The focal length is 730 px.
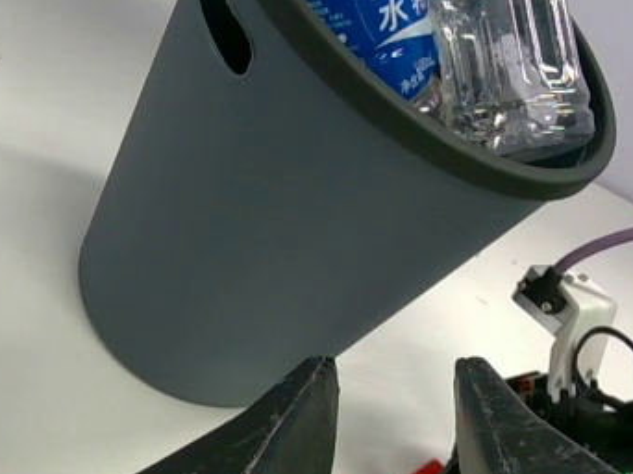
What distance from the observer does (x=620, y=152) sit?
0.796 metres

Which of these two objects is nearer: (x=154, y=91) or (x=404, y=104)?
(x=404, y=104)

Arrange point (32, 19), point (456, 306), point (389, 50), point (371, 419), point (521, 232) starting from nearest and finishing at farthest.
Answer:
point (389, 50), point (371, 419), point (32, 19), point (456, 306), point (521, 232)

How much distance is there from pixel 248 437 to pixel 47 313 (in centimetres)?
32.7

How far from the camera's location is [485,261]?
629mm

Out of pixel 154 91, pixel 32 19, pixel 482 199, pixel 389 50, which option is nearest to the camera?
pixel 482 199

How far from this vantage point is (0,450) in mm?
349

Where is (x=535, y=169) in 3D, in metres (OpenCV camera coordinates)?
(0.078, -0.024, 0.252)

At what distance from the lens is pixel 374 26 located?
27.7 cm

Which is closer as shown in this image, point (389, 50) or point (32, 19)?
point (389, 50)

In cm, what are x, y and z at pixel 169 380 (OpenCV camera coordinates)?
(-7.5, 7.5, 38.6)

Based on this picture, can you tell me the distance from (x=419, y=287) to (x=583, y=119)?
0.329ft

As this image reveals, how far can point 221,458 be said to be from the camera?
0.091 meters

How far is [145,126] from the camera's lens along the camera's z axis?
0.318 m

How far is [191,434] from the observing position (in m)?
0.398

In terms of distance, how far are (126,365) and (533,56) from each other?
25.6 cm

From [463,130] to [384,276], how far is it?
0.231ft

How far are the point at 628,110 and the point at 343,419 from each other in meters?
0.502

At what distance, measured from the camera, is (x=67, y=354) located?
39.0cm

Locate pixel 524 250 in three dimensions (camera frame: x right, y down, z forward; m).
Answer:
(0.197, 0.013, 0.670)

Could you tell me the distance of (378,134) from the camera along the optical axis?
233 mm

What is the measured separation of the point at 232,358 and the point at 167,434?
67mm

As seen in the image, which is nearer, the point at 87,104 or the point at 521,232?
the point at 87,104
